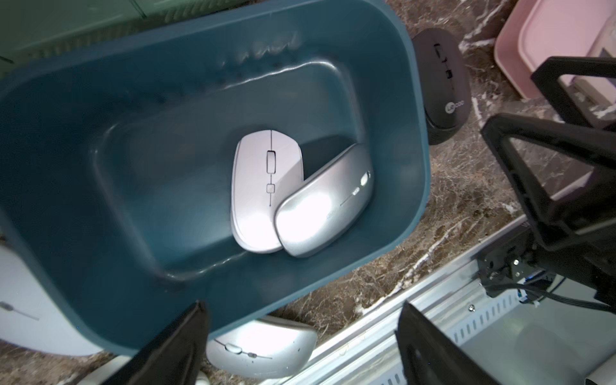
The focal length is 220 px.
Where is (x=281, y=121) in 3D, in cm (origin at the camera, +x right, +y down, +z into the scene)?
(-1.7, -5.8, 18.9)

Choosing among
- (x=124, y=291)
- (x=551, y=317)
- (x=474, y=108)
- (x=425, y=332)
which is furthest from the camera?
(x=551, y=317)

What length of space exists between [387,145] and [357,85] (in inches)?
2.26

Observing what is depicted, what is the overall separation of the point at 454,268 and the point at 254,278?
0.846 feet

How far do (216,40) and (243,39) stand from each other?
16 millimetres

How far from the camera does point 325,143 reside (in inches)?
7.98

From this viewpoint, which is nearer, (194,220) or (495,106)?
(194,220)

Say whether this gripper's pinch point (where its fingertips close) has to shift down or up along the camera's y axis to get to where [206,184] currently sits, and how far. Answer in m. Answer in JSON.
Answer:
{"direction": "up", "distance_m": 0.056}

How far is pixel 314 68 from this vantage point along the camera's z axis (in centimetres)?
18.7

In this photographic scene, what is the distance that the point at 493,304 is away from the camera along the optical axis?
1.017ft

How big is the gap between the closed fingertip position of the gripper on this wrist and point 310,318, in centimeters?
16.4

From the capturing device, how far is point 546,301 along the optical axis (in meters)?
0.34

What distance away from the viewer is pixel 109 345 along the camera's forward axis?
129 millimetres

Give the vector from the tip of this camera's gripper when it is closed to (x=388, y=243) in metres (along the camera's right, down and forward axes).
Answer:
(0.067, -0.014, 0.069)

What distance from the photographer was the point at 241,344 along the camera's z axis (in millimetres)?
200

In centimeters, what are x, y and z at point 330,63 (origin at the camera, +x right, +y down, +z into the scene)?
(2.6, -10.5, 18.8)

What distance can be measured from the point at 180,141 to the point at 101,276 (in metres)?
0.10

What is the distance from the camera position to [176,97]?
0.529 ft

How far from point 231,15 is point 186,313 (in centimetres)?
13.4

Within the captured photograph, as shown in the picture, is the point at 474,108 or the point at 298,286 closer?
the point at 298,286

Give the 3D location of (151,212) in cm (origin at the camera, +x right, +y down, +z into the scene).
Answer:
(-12.1, 1.6, 17.5)

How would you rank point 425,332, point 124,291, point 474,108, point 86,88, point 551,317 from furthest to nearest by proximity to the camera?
point 551,317 > point 474,108 > point 124,291 > point 86,88 > point 425,332

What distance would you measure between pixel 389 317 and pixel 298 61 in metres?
0.28

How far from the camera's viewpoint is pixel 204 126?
174 mm

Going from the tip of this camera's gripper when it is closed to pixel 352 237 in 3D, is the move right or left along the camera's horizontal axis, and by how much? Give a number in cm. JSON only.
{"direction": "right", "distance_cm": 4.3}

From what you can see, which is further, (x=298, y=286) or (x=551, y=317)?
(x=551, y=317)

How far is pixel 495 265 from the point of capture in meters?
0.28
